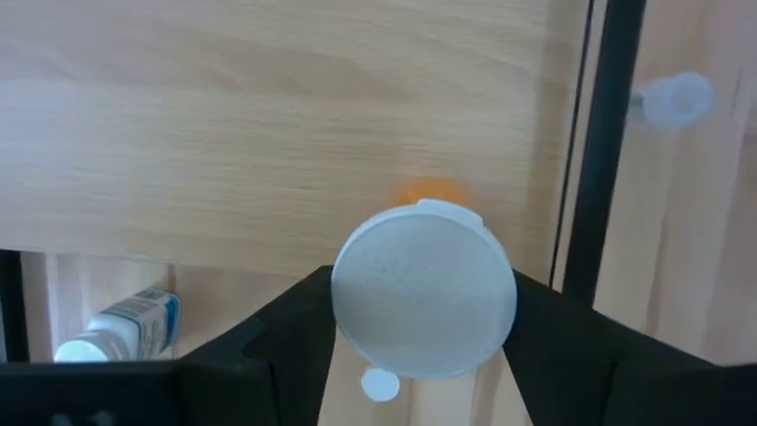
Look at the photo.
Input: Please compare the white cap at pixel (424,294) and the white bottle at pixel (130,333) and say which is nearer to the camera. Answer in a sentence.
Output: Looking at the white cap at pixel (424,294) and the white bottle at pixel (130,333), what sits nearer the lens is the white cap.
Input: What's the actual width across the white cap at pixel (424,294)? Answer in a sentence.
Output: The breadth of the white cap at pixel (424,294) is about 4.4 centimeters.
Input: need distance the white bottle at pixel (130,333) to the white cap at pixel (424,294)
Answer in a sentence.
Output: Between the white bottle at pixel (130,333) and the white cap at pixel (424,294), the distance is 27.1 centimeters.
